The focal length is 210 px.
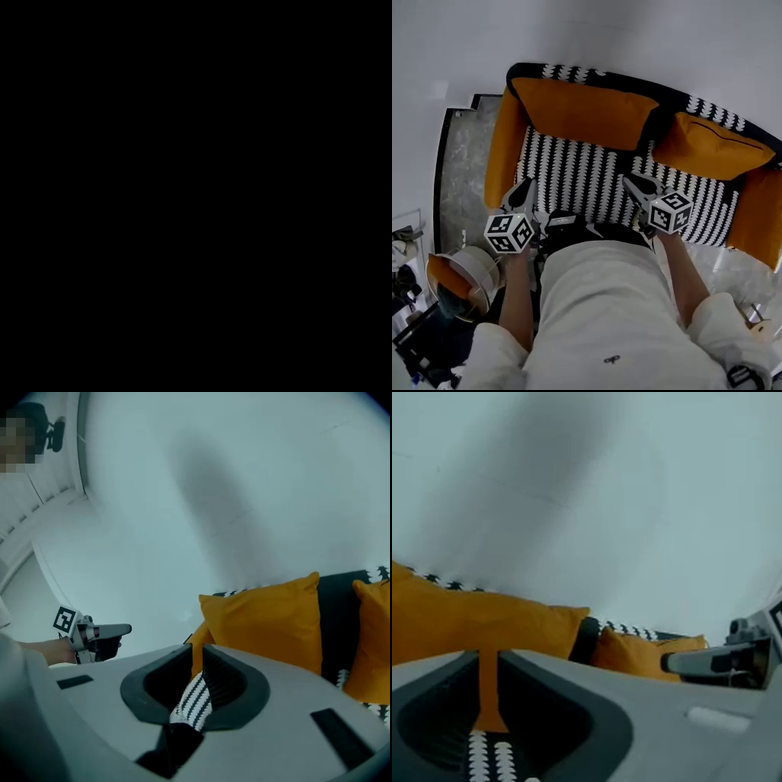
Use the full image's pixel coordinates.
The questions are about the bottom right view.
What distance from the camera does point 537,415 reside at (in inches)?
15.25

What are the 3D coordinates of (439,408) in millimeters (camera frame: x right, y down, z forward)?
(-271, -380, 279)

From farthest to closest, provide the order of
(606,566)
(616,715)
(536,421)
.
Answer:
(606,566) → (536,421) → (616,715)

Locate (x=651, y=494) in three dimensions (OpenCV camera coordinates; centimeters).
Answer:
(20.0, -25.6, 62.7)

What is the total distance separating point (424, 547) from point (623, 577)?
607 millimetres

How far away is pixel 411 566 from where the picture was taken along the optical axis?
1.408 feet

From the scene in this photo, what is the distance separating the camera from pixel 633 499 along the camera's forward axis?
1.997ft

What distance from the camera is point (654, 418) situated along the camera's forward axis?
0.516 metres

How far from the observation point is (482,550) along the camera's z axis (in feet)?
1.626

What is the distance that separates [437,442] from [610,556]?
1.837 feet

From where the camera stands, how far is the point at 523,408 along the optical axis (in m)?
0.365

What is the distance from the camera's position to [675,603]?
0.943 m

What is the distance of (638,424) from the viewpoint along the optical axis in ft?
1.653

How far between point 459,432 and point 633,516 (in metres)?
0.511

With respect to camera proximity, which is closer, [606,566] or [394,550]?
[394,550]

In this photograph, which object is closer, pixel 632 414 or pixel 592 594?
pixel 632 414

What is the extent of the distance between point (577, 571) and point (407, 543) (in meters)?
0.487
